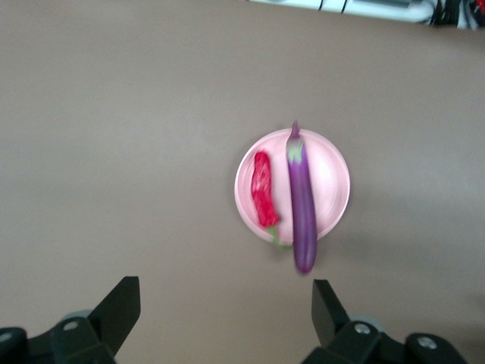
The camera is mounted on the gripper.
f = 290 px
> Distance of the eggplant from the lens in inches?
About 18.9 inches from the camera.
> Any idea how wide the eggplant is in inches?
I'd put it at 1.4 inches.
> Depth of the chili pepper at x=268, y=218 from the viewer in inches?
That's 20.3 inches.
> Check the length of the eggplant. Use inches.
10.1 inches end to end.
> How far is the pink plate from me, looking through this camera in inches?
About 20.7 inches from the camera.
